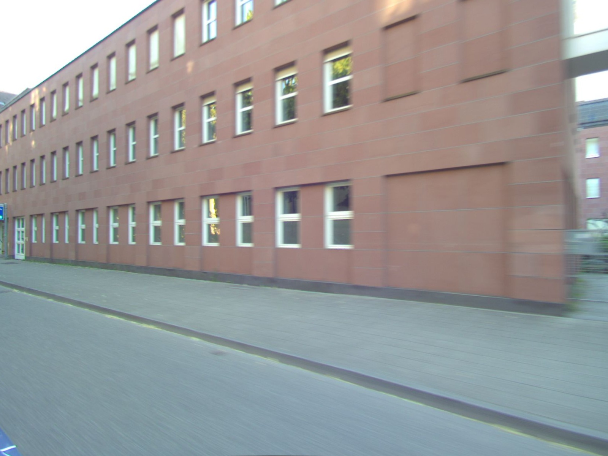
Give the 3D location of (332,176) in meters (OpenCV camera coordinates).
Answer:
(0.63, -1.13, 8.62)

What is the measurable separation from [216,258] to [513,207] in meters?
7.66

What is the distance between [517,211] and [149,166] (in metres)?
11.3

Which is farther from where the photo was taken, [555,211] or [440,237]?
[440,237]

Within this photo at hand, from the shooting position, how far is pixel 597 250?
6247 millimetres

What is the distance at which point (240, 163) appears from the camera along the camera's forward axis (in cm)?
1035

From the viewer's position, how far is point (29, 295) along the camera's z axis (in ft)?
32.1

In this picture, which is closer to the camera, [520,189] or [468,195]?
[520,189]

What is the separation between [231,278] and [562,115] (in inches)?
318

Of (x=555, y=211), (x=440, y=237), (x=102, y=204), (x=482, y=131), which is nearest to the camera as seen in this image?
(x=555, y=211)

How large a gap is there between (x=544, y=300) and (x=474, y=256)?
1.22 meters

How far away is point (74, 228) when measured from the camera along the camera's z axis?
16.7 metres

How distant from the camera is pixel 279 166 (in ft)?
31.2

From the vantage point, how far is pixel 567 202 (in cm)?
613

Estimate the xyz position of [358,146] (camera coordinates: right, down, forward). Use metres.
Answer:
(1.14, -1.70, 8.20)

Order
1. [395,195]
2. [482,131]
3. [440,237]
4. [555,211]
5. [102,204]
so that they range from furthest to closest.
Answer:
[102,204]
[395,195]
[440,237]
[482,131]
[555,211]

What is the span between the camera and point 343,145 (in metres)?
8.48

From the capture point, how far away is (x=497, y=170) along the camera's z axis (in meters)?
6.76

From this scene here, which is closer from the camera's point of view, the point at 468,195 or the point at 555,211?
the point at 555,211

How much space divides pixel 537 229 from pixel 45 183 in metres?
21.3

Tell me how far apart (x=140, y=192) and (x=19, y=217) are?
13235 mm

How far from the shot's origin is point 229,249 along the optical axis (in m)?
10.7

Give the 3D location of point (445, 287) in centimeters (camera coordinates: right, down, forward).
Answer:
(262, 107, 725)
